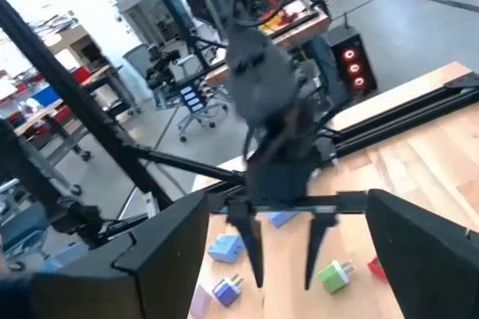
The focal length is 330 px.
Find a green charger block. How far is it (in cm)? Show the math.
Pixel: (333, 275)
Edges: (330, 264), (344, 286)
Size in the image = sqrt((344 - 330)**2 + (286 - 264)**2) = 26 px
Physical size ~ 3.4 cm
Distance = focal length * physical size / size in the image = 330 * 3.4 / 26 = 43.2 cm
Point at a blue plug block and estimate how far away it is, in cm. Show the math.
Pixel: (225, 250)
Edges: (219, 261), (232, 234)
Size in the image = sqrt((232 - 219)**2 + (261 - 234)**2) = 30 px
Physical size ~ 5.2 cm
Distance = focal length * physical size / size in the image = 330 * 5.2 / 30 = 57.2 cm
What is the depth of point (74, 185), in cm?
410.0
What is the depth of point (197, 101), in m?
2.099
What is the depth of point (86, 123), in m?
0.664
